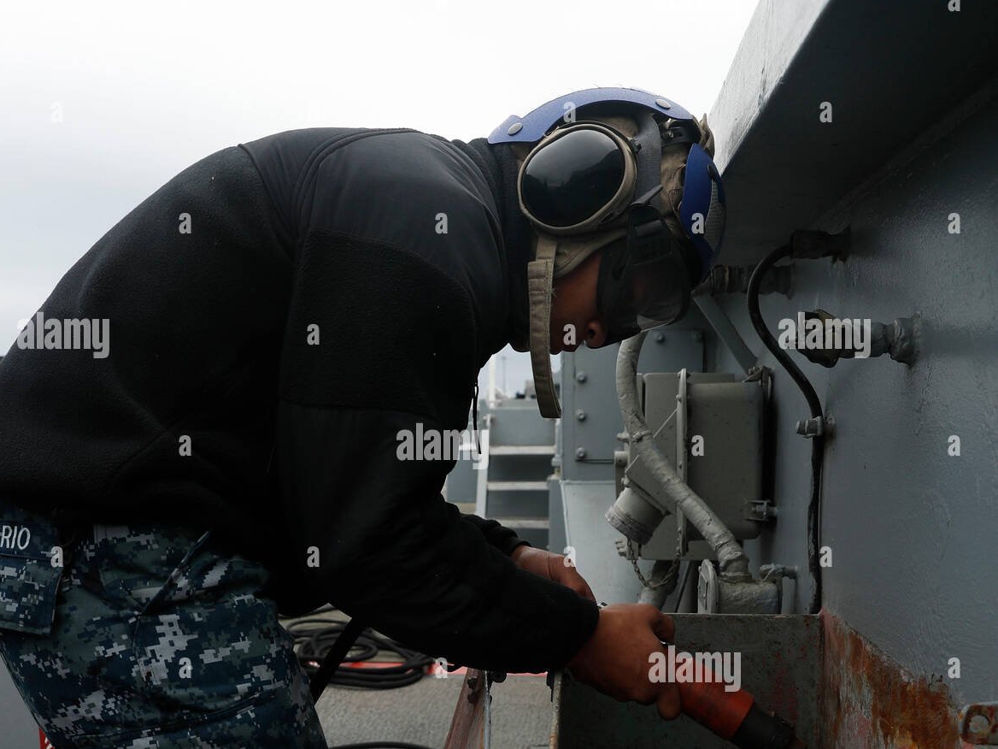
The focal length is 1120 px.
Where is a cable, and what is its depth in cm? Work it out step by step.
Pixel: (810, 400)
Edge pixels: (767, 256), (817, 610)
Size in pixels = √((817 - 767)² + (610 - 256)²) = 358 px
Real size ≈ 41.6 cm
Depth = focal length × real size / size in pixels = 1120 × 41.6 / 358 = 130.1 cm
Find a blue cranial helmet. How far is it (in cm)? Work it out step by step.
Pixel: (615, 209)
Edge pixels: (560, 415), (621, 86)
Size in pixels = √((621 - 560)² + (415 - 86)²) = 335 px
Real size ≈ 30.6 cm
Depth = focal length × real size / size in pixels = 1120 × 30.6 / 335 = 102.3 cm
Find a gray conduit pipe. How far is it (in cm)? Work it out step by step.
Pixel: (666, 468)
Edge pixels: (617, 356), (728, 574)
Size in pixels = √((728 - 617)² + (574 - 356)²) = 245 px
Real size ≈ 33.1 cm
Depth = focal length × real size / size in pixels = 1120 × 33.1 / 245 = 151.3 cm
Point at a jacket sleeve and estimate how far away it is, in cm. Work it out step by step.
Pixel: (398, 463)
Edge pixels: (312, 230), (475, 667)
Size in pixels = √((475 - 312)² + (667 - 230)²) = 466 px
Real size ≈ 37.0 cm
Depth = focal length × real size / size in pixels = 1120 × 37.0 / 466 = 88.9 cm
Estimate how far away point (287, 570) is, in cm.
102.2
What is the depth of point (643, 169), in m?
1.02
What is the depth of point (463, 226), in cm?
91.5
